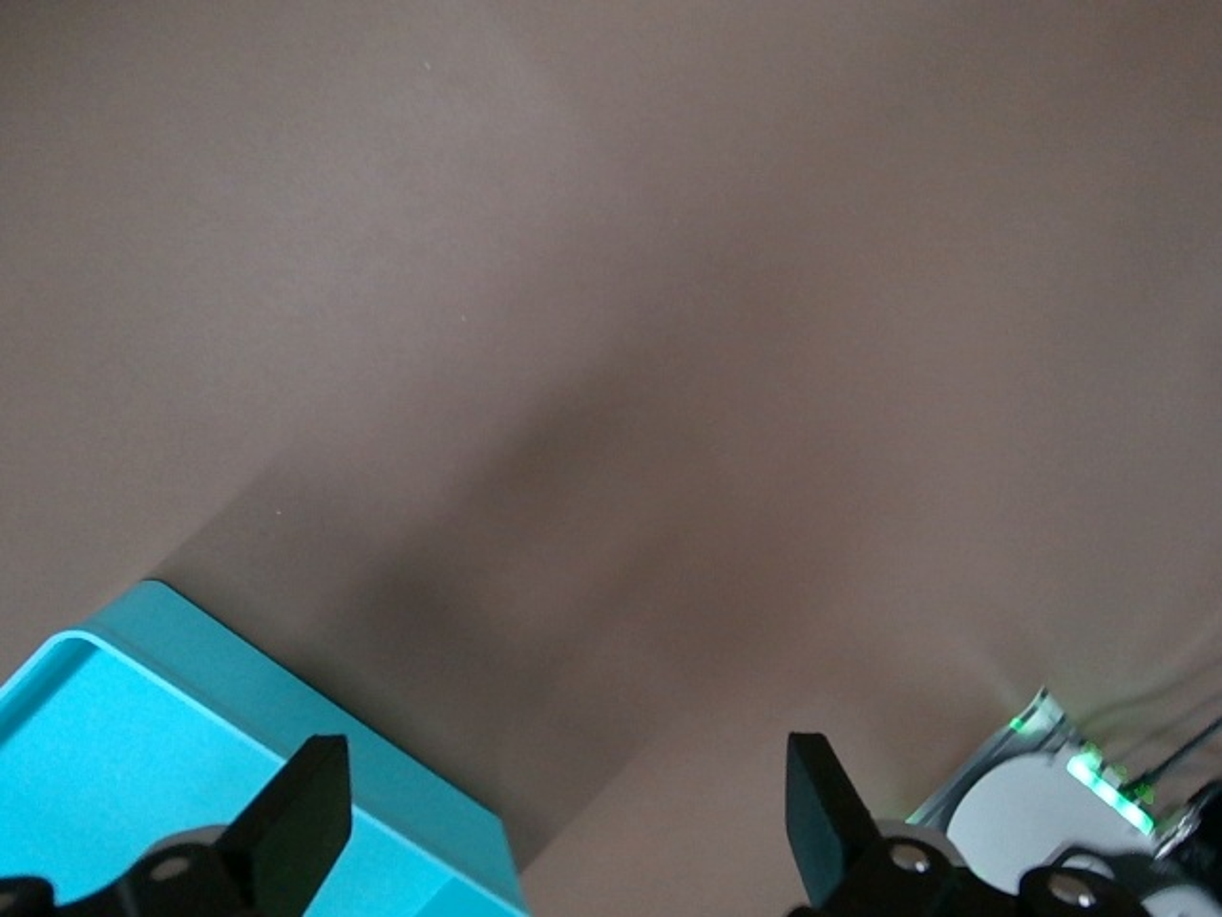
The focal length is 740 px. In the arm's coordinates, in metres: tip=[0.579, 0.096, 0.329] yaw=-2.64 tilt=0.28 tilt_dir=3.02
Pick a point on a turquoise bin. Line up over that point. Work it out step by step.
Turquoise bin: pixel (146, 725)
Spot straight below the gripper: (484, 440)
Offset right in the image ≈ -0.223 m
Offset up in the image ≈ -0.168 m
Image right, in the arm's axes = (cos(yaw), sin(yaw)) = (cos(-2.64), sin(-2.64)) = (-0.877, -0.481)
Image up, in the arm's axes = (-sin(yaw), cos(yaw)) = (0.481, -0.877)
Move = offset right × image right + offset up × image up = -0.223 × (-0.877, -0.481) + (-0.168) × (0.481, -0.877) = (0.115, 0.255) m
Goal = tip + move = (0.579, 0.096) + (0.115, 0.255) = (0.694, 0.351) m
Distance to move = √(0.115² + 0.255²) = 0.280 m
Lined up before moving (within 0.02 m)? 0.280 ≥ 0.02, so no
